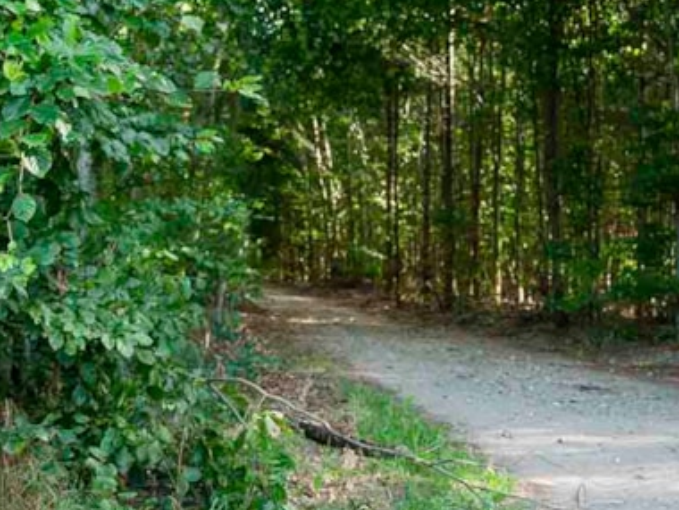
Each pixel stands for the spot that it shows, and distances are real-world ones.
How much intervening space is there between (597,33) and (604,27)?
0.18m

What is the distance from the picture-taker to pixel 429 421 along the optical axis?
359 inches

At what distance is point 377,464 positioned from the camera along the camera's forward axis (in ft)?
22.5

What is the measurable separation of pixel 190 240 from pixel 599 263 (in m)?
8.85

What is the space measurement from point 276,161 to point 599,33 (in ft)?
45.2

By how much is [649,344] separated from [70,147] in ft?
42.8

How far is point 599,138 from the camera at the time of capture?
19377 millimetres

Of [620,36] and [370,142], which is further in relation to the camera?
[370,142]

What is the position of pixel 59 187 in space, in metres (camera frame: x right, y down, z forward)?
(-1.32, -0.32, 4.73)

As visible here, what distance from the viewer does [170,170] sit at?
1008 centimetres

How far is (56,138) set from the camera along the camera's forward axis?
4.32m

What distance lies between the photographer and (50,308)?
15.2 ft

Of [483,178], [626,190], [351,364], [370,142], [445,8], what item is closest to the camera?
[351,364]

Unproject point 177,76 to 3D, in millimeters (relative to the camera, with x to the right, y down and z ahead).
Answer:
(-1328, -1471, 8196)

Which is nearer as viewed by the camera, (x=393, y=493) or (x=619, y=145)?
(x=393, y=493)

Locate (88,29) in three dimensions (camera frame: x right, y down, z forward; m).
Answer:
(-1.12, -1.00, 4.45)

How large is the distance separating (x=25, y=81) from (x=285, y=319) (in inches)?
696

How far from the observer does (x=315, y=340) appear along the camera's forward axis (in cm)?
1676

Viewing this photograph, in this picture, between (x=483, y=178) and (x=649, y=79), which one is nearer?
(x=649, y=79)

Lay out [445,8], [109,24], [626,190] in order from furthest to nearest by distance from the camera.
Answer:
[445,8] > [626,190] > [109,24]

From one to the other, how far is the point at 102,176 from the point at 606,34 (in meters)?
12.1

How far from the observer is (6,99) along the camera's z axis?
12.3ft

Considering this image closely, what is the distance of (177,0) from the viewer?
5.44 meters
